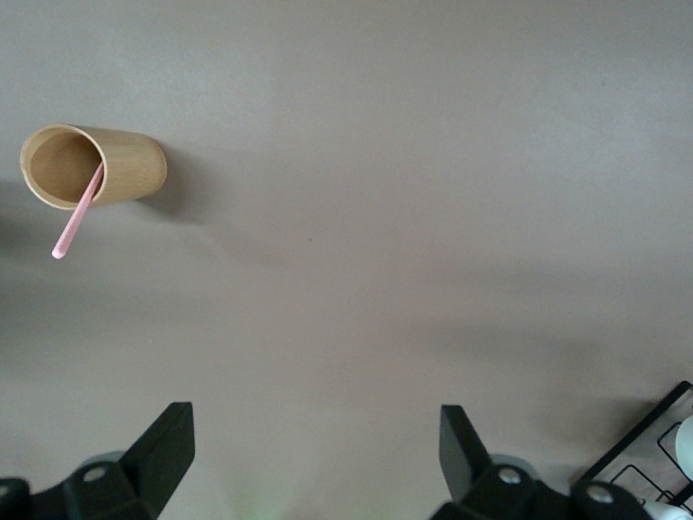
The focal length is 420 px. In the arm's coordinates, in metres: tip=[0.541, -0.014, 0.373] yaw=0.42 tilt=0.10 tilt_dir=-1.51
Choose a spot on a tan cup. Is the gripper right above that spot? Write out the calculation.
Tan cup: pixel (61, 157)
Spot straight below the gripper: (348, 246)
Error right in the image ≈ -0.294 m
Error up in the image ≈ 0.112 m
Image right, in the arm's axes = (cos(yaw), sin(yaw)) = (cos(0.42), sin(0.42)) = (0.913, 0.408)
Image up, in the arm's axes = (-sin(yaw), cos(yaw)) = (-0.408, 0.913)
Move = error right · image right + error up · image up = -0.294 · (0.913, 0.408) + 0.112 · (-0.408, 0.913) = (-0.314, -0.018) m
New position = tip + move = (0.541, -0.014) + (-0.314, -0.018) = (0.227, -0.032) m
Length of the move = √((-0.314)² + (-0.018)²) = 0.315 m
Lined up (within 0.02 m)? 0.315 ≥ 0.02, so no
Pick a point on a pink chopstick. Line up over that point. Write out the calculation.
Pink chopstick: pixel (63, 243)
Spot straight below the gripper: (348, 246)
Error right in the image ≈ -0.224 m
Error up in the image ≈ 0.040 m
Image right, in the arm's axes = (cos(yaw), sin(yaw)) = (cos(0.42), sin(0.42)) = (0.913, 0.408)
Image up, in the arm's axes = (-sin(yaw), cos(yaw)) = (-0.408, 0.913)
Move = error right · image right + error up · image up = -0.224 · (0.913, 0.408) + 0.040 · (-0.408, 0.913) = (-0.221, -0.055) m
New position = tip + move = (0.541, -0.014) + (-0.221, -0.055) = (0.320, -0.069) m
Length of the move = √((-0.221)² + (-0.055)²) = 0.228 m
Lined up already (within 0.02 m)? 0.228 ≥ 0.02, so no
